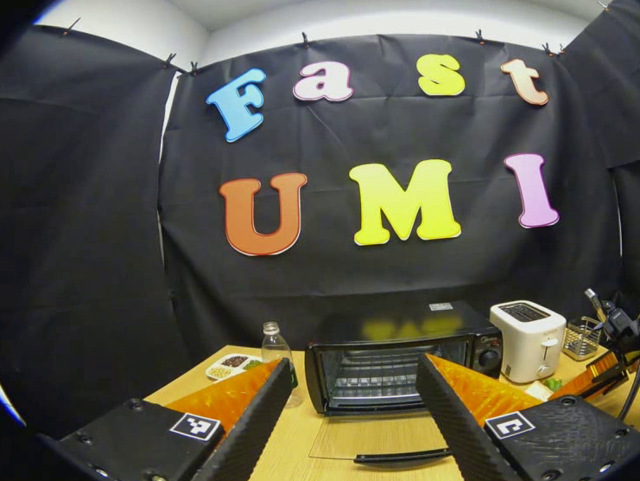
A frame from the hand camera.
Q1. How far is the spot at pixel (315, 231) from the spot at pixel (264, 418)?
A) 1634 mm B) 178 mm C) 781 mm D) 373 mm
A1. C

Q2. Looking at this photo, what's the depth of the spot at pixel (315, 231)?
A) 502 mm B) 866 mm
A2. B

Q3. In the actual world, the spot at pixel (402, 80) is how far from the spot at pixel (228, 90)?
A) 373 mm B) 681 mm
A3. B

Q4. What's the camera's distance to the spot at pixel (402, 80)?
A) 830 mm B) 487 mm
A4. A

